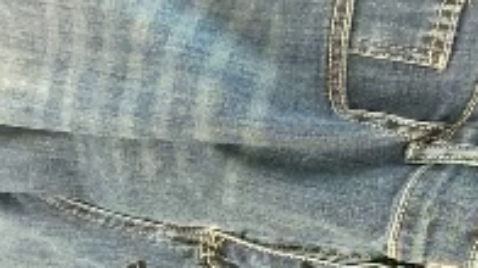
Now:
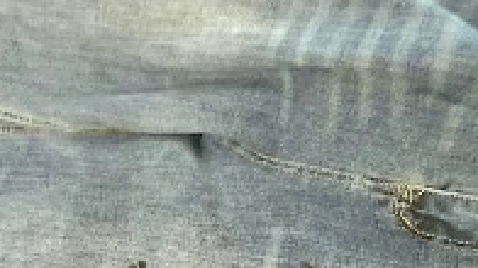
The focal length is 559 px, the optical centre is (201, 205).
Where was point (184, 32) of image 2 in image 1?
out of view
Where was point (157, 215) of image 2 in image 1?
[2, 267]
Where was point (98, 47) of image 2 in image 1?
out of view
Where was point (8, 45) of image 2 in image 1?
out of view
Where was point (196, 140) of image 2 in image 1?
[5, 195]
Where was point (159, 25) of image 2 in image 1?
out of view
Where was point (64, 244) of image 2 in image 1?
out of view
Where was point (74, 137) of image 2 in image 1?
out of view
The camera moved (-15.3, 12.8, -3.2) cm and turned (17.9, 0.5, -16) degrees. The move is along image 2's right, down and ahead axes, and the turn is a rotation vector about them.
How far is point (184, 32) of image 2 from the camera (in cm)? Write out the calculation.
Match in image 1: out of view, so can't triangulate
Depth by eye ~ 44.0 cm
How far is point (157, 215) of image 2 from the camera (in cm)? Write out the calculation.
Match in image 1: (2, 267)
Lens distortion: small
Without the rotation = (2, 267) rotated by (-17.9, -0.5, 16) degrees = (-54, 389)
Shift in x = -54 - 157 = -211 px
Pixels from centre = -54 - 201 = -255 px
Depth = (focal length * move right - pixels from centre * move ahead) / shift = (559 * (-15.3) - (-255) * (-3.2)) / (-211) = (-8552.7 - 816) / (-211) = -9368.7 / (-211) = 44.4 cm
